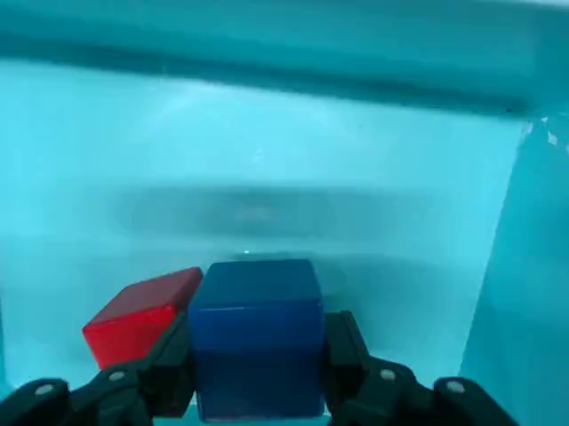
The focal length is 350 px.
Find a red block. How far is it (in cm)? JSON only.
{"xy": [121, 335], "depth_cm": 15.5}
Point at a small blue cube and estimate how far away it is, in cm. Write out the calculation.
Position in the image: (255, 315)
Edges: (191, 342), (322, 337)
Size in the image = sqrt((322 - 191)^2 + (342 - 337)^2) = 131 px
Physical size ≈ 4.4 cm
Distance = focal length * physical size / size in the image = 350 * 4.4 / 131 = 11.8 cm
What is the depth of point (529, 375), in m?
0.174
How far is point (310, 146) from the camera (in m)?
0.193
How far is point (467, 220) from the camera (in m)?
0.206
